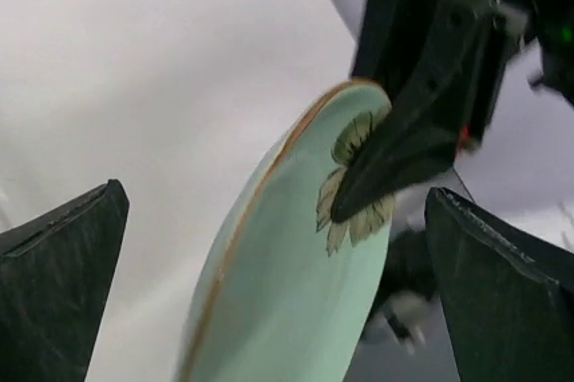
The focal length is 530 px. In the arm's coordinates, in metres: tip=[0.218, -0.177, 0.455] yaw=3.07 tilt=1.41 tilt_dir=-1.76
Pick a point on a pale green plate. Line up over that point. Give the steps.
Pale green plate: at (289, 279)
Spot straight below the gripper: (251, 206)
Offset right in the image ≈ 0.059 m
Offset up in the image ≈ -0.003 m
Image right, in the arm's axes = (cos(yaw), sin(yaw)) = (cos(3.07), sin(3.07)) = (-0.997, 0.072)
Image up, in the arm's axes = (-sin(yaw), cos(yaw)) = (-0.072, -0.997)
Move = offset right × image right + offset up × image up = 0.059 × (-0.997, 0.072) + (-0.003) × (-0.072, -0.997) = (-0.059, 0.007) m
Goal = tip + move = (0.218, -0.177) + (-0.059, 0.007) = (0.159, -0.170) m
Distance to move = √((-0.059)² + 0.007²) = 0.059 m
Lined up before moving (within 0.02 m)? 0.059 ≥ 0.02, so no
